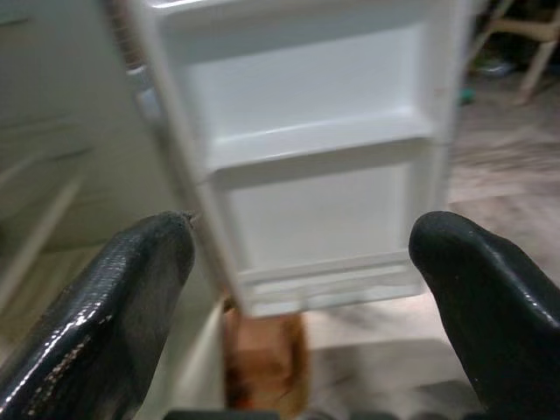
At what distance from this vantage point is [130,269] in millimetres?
68

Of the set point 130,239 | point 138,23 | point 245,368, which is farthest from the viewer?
point 245,368

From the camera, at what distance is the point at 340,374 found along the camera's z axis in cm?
87.1

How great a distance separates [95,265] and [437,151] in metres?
0.504

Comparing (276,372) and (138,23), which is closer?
(138,23)

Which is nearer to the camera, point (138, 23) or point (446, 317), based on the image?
point (446, 317)

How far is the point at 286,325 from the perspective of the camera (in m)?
0.823

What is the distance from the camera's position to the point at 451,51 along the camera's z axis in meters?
0.422

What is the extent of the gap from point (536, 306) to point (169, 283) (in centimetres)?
7.6

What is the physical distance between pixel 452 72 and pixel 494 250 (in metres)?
0.432

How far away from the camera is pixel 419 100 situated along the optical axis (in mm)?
490

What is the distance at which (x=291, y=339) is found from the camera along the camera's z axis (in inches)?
33.41

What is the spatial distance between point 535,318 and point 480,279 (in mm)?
14

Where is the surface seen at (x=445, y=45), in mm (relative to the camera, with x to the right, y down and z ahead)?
(195, -196, 426)

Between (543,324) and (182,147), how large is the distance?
446 millimetres

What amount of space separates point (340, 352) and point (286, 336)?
0.181m

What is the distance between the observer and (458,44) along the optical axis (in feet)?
1.356

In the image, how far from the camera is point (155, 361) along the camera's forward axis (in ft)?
0.268

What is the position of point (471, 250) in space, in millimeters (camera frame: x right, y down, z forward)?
(41, 9, 78)

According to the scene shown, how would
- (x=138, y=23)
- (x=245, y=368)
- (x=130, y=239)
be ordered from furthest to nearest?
(x=245, y=368) > (x=138, y=23) > (x=130, y=239)

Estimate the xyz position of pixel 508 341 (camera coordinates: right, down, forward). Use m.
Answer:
(0.042, 0.025, 0.067)

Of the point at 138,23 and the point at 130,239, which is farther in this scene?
the point at 138,23

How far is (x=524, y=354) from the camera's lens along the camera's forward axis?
0.210ft
